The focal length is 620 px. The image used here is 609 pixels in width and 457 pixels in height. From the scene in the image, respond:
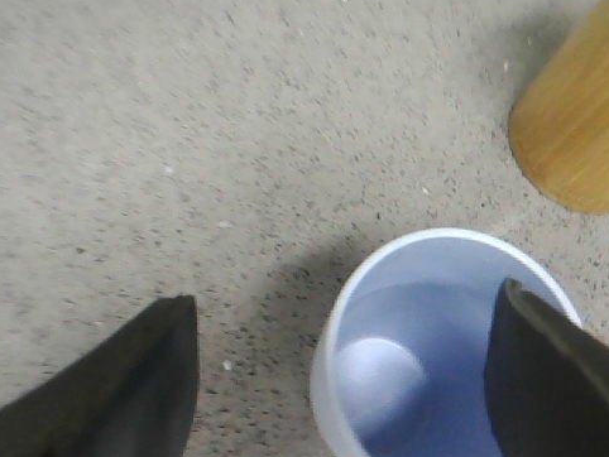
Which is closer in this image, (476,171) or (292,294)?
(292,294)

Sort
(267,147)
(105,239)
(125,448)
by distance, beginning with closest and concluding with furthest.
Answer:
(125,448), (105,239), (267,147)

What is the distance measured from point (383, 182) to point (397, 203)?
0.013 m

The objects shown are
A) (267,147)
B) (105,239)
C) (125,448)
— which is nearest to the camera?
(125,448)

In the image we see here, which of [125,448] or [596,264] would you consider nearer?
[125,448]

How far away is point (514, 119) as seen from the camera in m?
0.315

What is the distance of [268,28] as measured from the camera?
12.75 inches

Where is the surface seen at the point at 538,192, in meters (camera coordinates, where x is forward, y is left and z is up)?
(0.312, -0.120, 0.018)

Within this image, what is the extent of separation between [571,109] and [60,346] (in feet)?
0.770

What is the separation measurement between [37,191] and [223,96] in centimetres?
9.4

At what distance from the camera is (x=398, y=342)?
275mm

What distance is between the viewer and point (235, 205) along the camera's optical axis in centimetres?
29.0

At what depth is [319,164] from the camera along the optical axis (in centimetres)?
30.2

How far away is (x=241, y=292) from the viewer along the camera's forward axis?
0.909ft

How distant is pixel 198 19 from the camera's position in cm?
31.9

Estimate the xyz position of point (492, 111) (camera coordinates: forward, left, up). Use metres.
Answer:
(0.326, -0.101, 0.063)

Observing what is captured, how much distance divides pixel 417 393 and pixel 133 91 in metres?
0.192

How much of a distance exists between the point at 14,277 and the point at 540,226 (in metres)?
0.241

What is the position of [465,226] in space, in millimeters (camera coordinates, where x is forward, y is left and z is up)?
(301, -79, 1)

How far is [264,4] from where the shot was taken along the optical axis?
0.329 metres

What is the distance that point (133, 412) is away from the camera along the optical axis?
0.088 metres

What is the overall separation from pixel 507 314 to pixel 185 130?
0.726 feet

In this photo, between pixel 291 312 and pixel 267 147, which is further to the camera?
pixel 267 147
